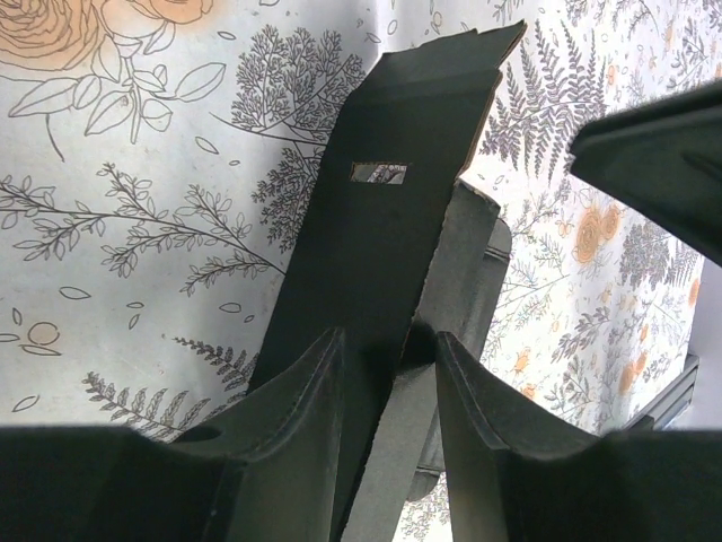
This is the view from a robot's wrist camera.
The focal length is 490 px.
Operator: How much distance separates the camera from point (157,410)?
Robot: Roughly 0.176 m.
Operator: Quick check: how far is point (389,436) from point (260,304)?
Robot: About 0.079 m apart.
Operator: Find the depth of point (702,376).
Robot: Looks like 0.696 m.
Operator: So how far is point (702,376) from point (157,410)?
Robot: Around 0.798 m.
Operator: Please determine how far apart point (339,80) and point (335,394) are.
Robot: That's roughly 0.130 m.
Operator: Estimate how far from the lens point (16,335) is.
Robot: About 0.145 m from the camera.
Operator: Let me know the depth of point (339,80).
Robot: Looks like 0.197 m.
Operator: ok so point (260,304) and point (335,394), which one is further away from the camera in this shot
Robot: Point (260,304) lies farther out.
